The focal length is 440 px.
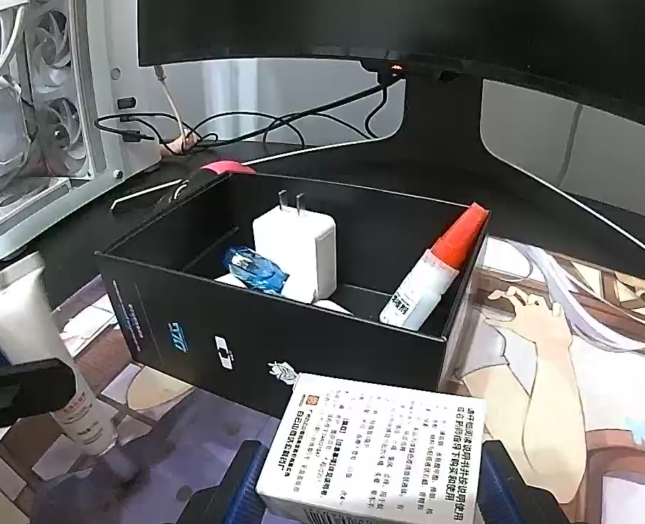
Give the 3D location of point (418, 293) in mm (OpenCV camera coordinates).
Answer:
(50, 16, 224)

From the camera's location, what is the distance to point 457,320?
0.156 m

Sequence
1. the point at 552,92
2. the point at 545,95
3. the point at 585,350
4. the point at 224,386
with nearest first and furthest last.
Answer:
the point at 224,386, the point at 585,350, the point at 552,92, the point at 545,95

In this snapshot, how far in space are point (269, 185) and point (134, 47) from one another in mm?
348

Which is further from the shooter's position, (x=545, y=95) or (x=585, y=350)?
(x=545, y=95)

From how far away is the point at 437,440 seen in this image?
0.102 meters

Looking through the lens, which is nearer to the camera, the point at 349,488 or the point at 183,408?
the point at 349,488

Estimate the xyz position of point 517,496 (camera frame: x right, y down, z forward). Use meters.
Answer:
(0.043, 0.051, 0.078)

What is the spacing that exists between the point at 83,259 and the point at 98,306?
9.2 centimetres

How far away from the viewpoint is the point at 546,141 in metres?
0.457

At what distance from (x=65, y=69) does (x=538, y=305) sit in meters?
0.556

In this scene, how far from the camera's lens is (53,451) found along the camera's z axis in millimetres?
181

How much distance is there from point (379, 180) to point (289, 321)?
0.333 meters

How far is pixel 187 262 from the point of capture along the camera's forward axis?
0.265 metres

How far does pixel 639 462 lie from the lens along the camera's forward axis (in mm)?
155

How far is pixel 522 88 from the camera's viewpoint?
0.441 m

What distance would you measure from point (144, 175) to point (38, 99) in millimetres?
198

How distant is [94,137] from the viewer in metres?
0.463

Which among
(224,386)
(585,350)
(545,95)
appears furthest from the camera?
(545,95)

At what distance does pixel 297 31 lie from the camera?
0.351 metres

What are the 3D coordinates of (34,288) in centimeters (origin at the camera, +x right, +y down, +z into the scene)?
(-9.3, 0.4, 11.8)

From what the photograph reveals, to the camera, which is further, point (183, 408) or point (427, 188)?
point (427, 188)

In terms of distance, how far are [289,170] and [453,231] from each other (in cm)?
30.7
